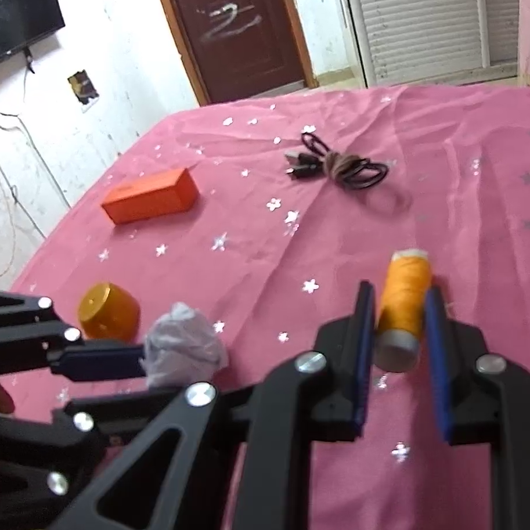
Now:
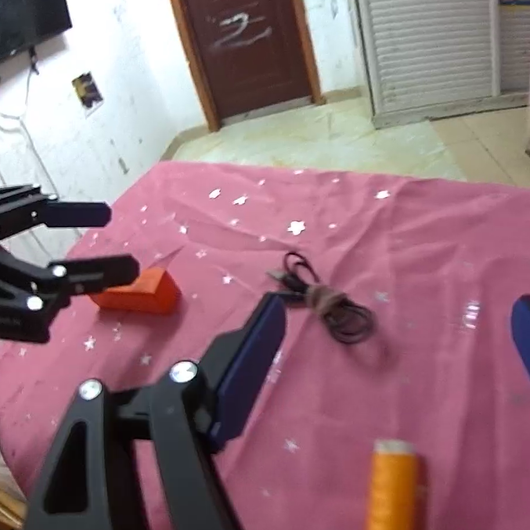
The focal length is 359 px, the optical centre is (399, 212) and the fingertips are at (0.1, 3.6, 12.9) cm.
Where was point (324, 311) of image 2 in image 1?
[340, 169]
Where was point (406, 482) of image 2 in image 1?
[422, 277]
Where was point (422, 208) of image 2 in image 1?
[423, 103]
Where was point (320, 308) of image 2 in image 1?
[336, 168]
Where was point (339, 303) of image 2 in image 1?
[354, 162]
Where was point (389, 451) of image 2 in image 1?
[404, 256]
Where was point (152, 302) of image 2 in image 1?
[172, 199]
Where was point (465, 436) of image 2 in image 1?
[483, 255]
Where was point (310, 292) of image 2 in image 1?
[326, 158]
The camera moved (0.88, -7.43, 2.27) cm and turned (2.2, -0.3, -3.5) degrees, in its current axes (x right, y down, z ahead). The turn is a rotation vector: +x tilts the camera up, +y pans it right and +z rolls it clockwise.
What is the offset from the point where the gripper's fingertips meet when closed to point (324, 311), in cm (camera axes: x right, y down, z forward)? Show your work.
In image 1: (340, 169)
Lens distortion: small
Without the rotation = (340, 169) rotated by (-2.2, 0.3, 3.5) degrees = (344, 180)
Parallax in y = 180 − 311 = -131 px
Pixels from centre = 180 − 212 = -32 px
Depth = (focal length × move down − pixels from centre × move ahead) / parallax = (359 × (-7.43) − (-32) × 2.27) / (-131) = (-2667.37 − (-72.64)) / (-131) = -2594.73 / (-131) = 19.8 cm
Right of the camera ≈ -4.3 cm
Down from the camera ≈ 5.7 cm
From the fingertips = (right, down, depth) − fingertips = (-4.3, 5.7, 19.8) − (0.1, 3.6, 12.9) = (-4.4, 2.1, 6.9) cm
Between the fingers? no
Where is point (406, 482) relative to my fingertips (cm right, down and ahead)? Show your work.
In image 1: (422, 277)
Lens distortion: too large to triangulate
Estimated depth ≈ 11.7 cm
Right of the camera ≈ 0.3 cm
Down from the camera ≈ 11.2 cm
From the fingertips = (right, down, depth) − fingertips = (0.3, 11.2, 11.7) − (0.1, 3.6, 12.9) = (0.2, 7.6, -1.2) cm
Between the fingers? no
